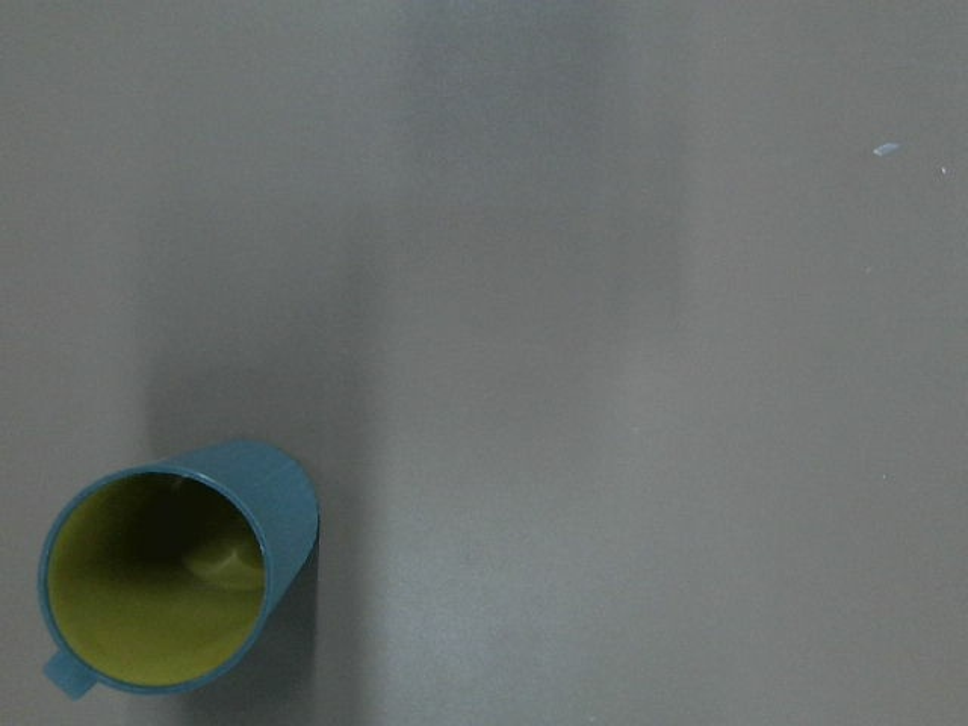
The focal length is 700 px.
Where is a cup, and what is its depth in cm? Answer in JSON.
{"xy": [168, 581], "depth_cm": 32.2}
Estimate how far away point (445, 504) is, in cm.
34.8
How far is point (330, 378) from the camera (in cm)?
34.6
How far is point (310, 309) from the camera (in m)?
0.345
